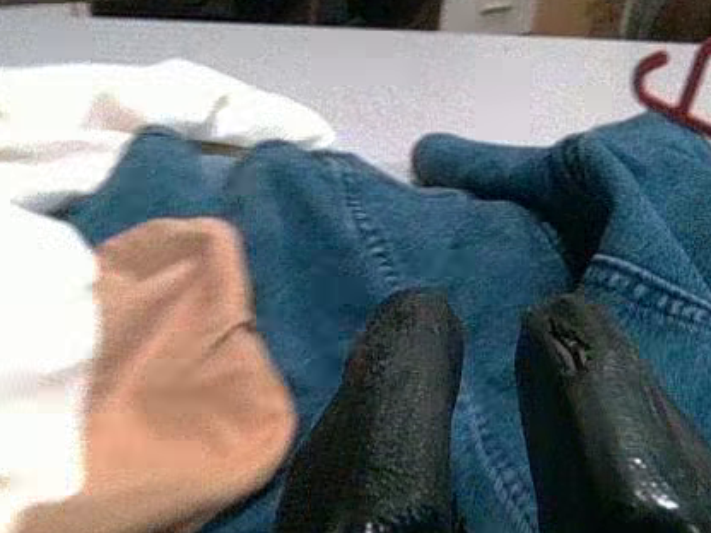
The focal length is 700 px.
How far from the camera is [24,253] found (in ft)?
0.646

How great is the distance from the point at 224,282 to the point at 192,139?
0.174 metres

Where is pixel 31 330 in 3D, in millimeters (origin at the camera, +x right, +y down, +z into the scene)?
(-76, 15, 171)

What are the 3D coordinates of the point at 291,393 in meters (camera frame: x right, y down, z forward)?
(-0.016, 0.032, 0.175)

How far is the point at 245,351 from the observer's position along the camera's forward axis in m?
0.171

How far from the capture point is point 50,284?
0.609 feet

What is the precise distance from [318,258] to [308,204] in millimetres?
26

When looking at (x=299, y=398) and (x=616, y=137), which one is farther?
(x=616, y=137)

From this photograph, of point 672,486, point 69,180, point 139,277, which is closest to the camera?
point 672,486

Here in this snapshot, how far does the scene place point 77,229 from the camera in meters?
0.211

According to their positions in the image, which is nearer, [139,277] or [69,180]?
[139,277]

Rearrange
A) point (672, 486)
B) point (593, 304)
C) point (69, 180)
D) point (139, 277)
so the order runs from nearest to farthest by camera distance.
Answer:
1. point (672, 486)
2. point (593, 304)
3. point (139, 277)
4. point (69, 180)

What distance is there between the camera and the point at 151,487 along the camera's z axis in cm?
14.0

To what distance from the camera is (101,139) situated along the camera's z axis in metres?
0.286

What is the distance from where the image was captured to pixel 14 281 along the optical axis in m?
0.186

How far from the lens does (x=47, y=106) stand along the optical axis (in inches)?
11.68

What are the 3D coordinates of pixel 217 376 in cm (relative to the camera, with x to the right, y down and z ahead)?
(-3.2, 2.6, 16.5)

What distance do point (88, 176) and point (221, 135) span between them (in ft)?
0.350

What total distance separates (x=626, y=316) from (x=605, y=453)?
11.3cm

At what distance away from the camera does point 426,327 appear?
84mm

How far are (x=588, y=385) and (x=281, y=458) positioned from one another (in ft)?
0.328

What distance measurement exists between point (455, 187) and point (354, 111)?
0.538ft

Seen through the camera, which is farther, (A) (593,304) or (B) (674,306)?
(B) (674,306)
